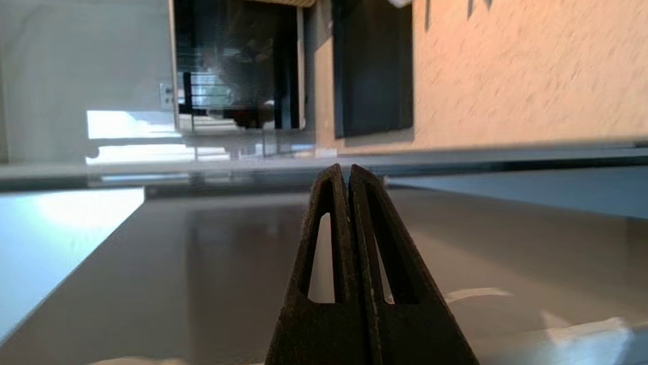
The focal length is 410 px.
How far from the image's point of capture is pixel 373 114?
64.1 centimetres

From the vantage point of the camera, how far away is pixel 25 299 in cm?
56.6

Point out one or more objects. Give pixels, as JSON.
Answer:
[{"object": "smooth grey panel", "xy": [208, 267]}]

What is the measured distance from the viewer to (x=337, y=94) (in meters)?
0.792

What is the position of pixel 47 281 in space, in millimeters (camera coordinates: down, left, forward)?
(144, 405, 576)

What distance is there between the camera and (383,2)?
589 mm

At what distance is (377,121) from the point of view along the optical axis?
2.061 feet

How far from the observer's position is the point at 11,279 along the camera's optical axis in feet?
1.841

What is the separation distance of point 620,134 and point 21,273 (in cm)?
71.4

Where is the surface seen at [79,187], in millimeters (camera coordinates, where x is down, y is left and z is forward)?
(8, 370, 603)

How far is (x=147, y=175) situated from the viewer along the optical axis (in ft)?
2.249

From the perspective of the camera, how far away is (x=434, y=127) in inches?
19.22
